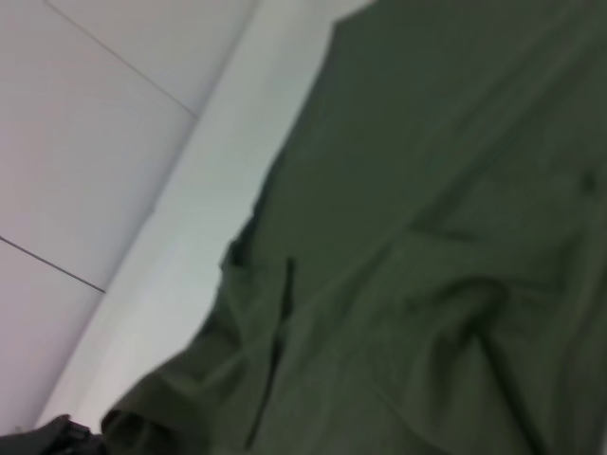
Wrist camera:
In terms of distance to the camera, between the spot at (259, 189) and the spot at (361, 164) the larger belongs to the spot at (259, 189).
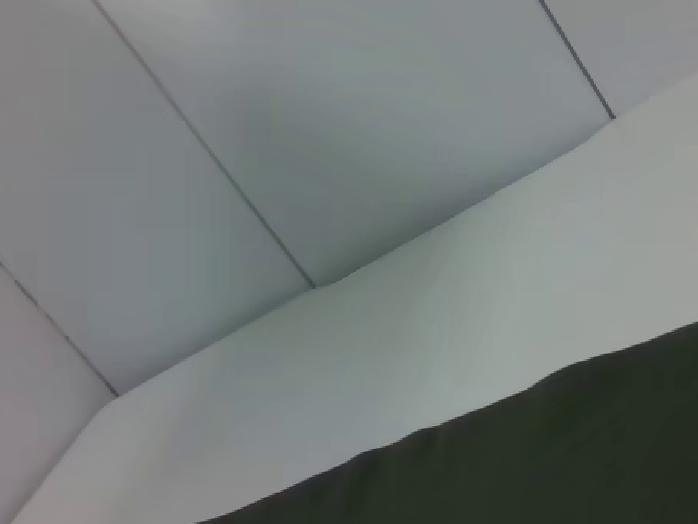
In terms of distance to the camera, between the spot at (390, 416) and the spot at (161, 97) the larger belongs to the spot at (161, 97).
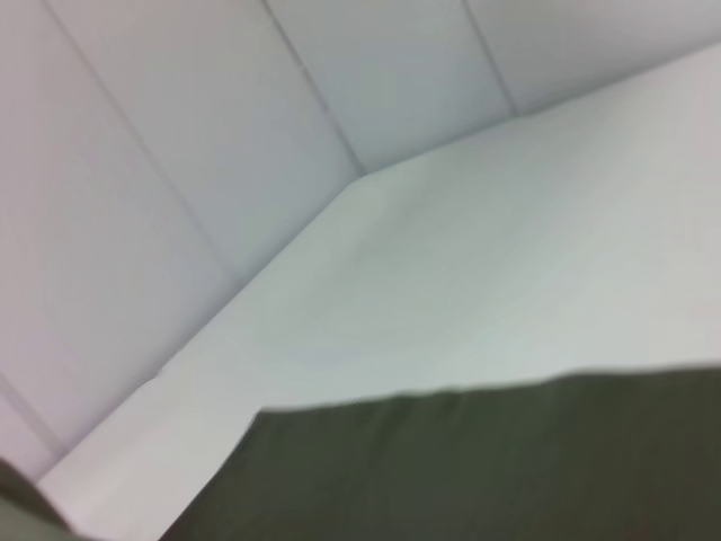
In terms of distance to the camera, between the spot at (640, 201) and the spot at (33, 347) the larger belongs to the spot at (33, 347).
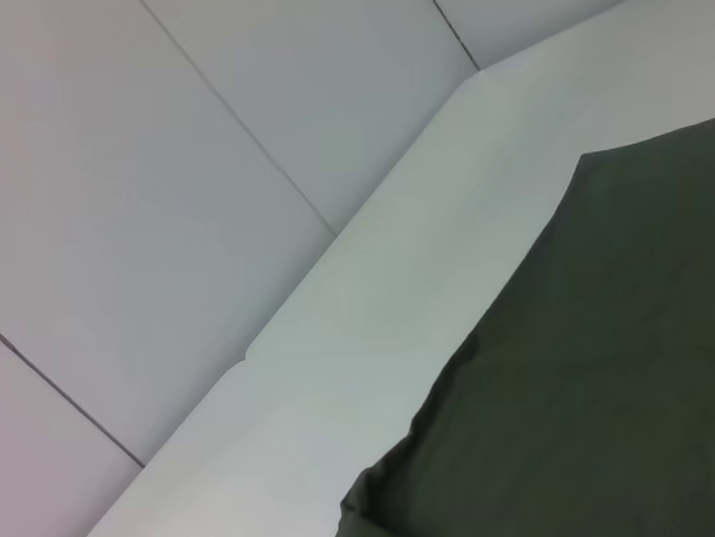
In terms of distance to the camera, between the spot at (590, 410) and the spot at (213, 91) the larger belongs to the spot at (213, 91).
